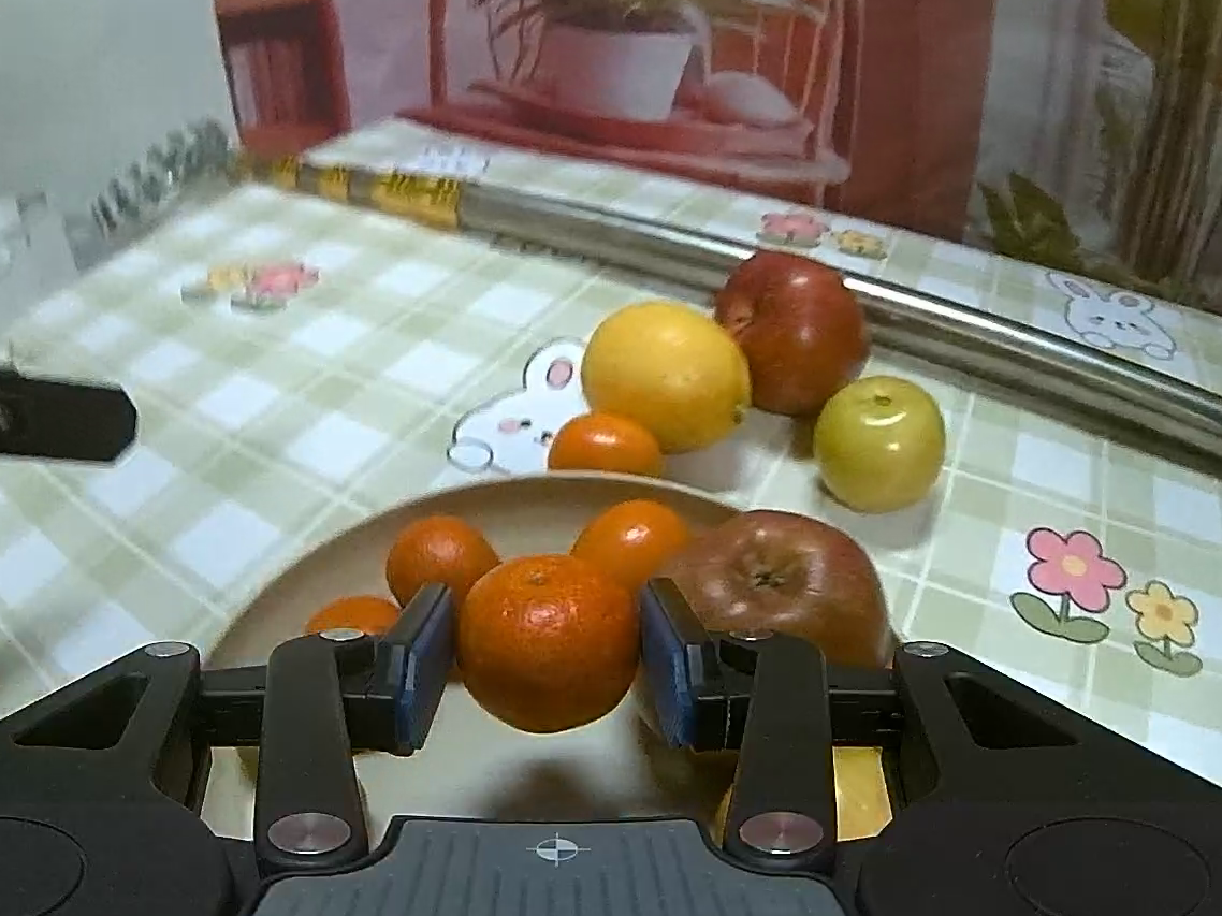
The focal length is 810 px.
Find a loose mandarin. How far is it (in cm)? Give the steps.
Location: (607, 445)
Opposite edges: (552, 439), (659, 447)
Apparent size = √((659 − 552)² + (447 − 439)²) = 107 px
Actual size ≈ 3.6 cm
Distance = focal length × actual size / apparent size = 810 × 3.6 / 107 = 27.3 cm
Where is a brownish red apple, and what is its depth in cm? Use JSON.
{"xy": [784, 584], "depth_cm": 17.4}
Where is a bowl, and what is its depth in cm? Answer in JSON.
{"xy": [328, 563], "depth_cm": 23.4}
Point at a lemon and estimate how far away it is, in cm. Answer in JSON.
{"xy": [668, 375], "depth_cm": 27.3}
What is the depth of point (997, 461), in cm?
28.6
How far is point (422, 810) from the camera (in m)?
0.189
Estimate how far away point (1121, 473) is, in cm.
27.4
